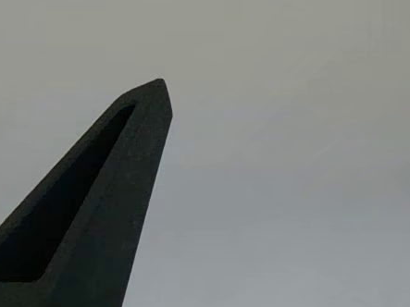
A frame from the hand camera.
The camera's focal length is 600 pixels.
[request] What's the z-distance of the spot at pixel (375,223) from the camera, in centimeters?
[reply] 33.6 centimeters from the camera.
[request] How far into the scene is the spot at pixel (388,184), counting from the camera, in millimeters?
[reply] That's 356 millimeters.
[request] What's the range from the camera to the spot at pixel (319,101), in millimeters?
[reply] Looks like 429 millimeters.
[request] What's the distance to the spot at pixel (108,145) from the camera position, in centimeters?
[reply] Somewhere near 11.0 centimeters.
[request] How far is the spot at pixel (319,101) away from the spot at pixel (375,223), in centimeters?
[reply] About 12.3 centimeters, straight-line.
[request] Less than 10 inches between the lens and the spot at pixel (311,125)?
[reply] nope
